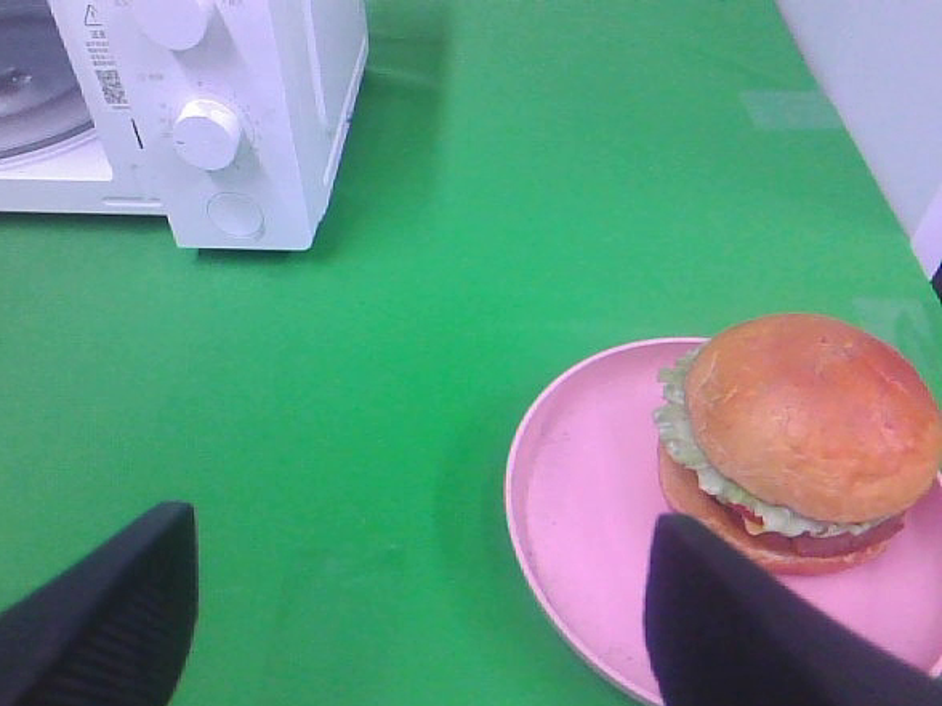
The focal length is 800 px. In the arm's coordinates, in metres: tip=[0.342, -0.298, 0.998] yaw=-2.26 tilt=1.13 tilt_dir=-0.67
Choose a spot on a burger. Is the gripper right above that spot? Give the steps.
Burger: pixel (797, 439)
Spot straight below the gripper: below the picture
Gap right in the picture ≈ 0.149 m
Gap up in the picture ≈ 0.143 m
Picture right, in the arm's axes = (cos(yaw), sin(yaw)) = (cos(-2.26), sin(-2.26)) = (-0.636, -0.772)
Picture up, in the arm's axes = (-sin(yaw), cos(yaw)) = (0.772, -0.636)
Move = gap right · picture right + gap up · picture up = 0.149 · (-0.636, -0.772) + 0.143 · (0.772, -0.636) = (0.016, -0.206) m
Target = tip + move = (0.342, -0.298) + (0.016, -0.206) = (0.358, -0.504) m
Distance to move = √(0.016² + (-0.206)²) = 0.207 m
Lined up (within 0.02 m)? 0.207 ≥ 0.02, so no
